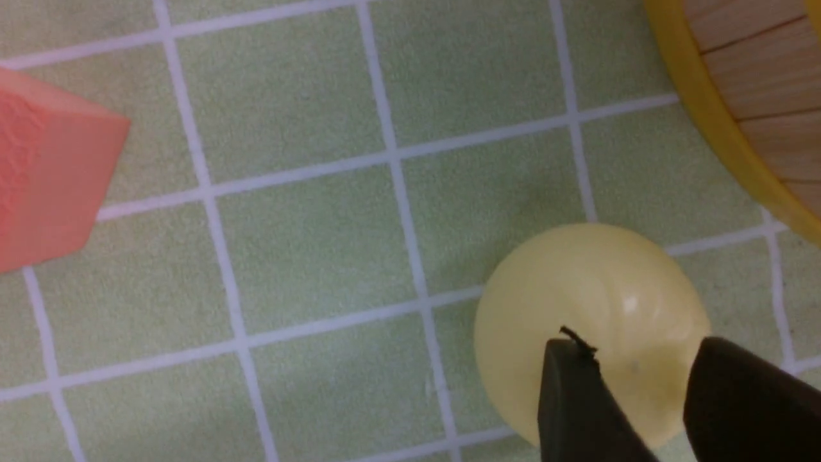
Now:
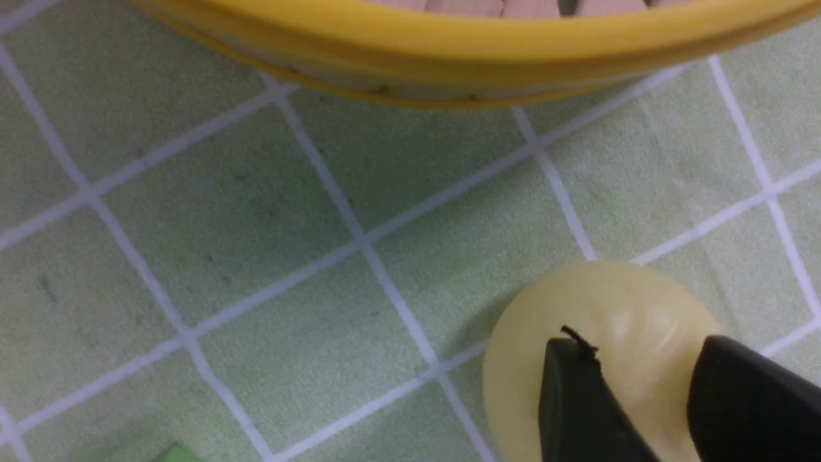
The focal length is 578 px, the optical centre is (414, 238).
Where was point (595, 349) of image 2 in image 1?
on the gripper
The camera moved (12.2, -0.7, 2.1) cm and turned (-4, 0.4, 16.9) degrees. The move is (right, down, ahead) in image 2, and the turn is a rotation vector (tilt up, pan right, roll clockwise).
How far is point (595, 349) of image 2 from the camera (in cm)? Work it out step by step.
Same point in image 1: it moves with the camera, so can't triangulate
Depth ≈ 10.9 cm
